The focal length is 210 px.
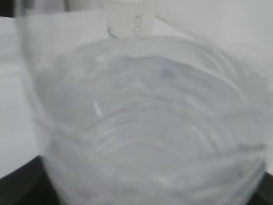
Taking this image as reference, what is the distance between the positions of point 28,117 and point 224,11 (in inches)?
15.44

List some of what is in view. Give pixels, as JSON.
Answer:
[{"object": "paper cup", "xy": [128, 18]}]

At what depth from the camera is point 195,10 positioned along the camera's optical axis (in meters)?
0.471

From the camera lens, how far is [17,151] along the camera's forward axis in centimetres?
22.3

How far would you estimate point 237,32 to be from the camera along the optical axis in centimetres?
40.7

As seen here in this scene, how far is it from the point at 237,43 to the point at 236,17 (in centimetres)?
5.0

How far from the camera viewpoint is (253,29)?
37.9 centimetres

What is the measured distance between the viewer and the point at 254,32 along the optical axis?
0.379 meters

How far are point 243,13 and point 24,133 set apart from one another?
401 millimetres

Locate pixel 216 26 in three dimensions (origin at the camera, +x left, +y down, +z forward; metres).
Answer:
(-0.165, -0.142, 0.441)

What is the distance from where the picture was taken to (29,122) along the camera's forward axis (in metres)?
0.260

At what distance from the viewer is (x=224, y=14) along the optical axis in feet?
1.362

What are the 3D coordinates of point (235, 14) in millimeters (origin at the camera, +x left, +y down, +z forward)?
(-184, -150, 396)

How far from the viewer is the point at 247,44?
39.9 centimetres
